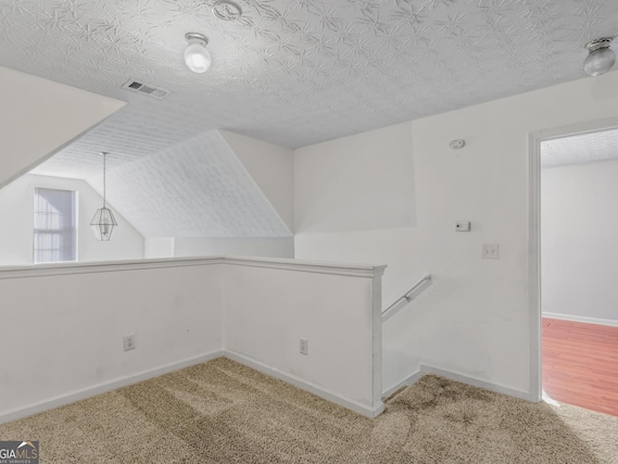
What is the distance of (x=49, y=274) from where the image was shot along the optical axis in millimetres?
2282

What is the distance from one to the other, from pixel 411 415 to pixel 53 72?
325cm

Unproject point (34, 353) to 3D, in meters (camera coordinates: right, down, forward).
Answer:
(-1.83, 0.81, 2.21)

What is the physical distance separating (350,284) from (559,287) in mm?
4319

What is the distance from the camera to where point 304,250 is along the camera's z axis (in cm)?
406

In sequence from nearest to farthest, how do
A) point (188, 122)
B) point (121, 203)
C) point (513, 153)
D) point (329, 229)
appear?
1. point (513, 153)
2. point (188, 122)
3. point (329, 229)
4. point (121, 203)

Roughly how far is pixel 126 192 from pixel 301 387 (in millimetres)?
4871

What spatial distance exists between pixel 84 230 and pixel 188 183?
3231 mm

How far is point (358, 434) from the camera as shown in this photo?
192 cm

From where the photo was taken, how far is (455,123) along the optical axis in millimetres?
2785

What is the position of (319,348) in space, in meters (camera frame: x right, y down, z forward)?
(0.08, 0.87, 2.41)

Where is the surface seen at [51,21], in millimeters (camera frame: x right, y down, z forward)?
(-1260, -1034, 1621)

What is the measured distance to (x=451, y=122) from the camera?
2811mm

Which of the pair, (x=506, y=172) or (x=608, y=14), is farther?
(x=506, y=172)

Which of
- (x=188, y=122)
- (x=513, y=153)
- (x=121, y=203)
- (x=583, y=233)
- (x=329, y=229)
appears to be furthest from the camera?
(x=121, y=203)

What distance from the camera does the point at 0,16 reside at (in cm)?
159

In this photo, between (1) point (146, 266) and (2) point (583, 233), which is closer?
(1) point (146, 266)

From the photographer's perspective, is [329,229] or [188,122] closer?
[188,122]

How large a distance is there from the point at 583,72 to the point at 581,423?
2301 millimetres

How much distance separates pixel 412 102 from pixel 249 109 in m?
1.37

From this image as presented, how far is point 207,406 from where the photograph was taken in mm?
2240

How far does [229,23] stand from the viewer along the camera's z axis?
5.30 ft

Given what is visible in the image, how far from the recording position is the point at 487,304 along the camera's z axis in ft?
8.50
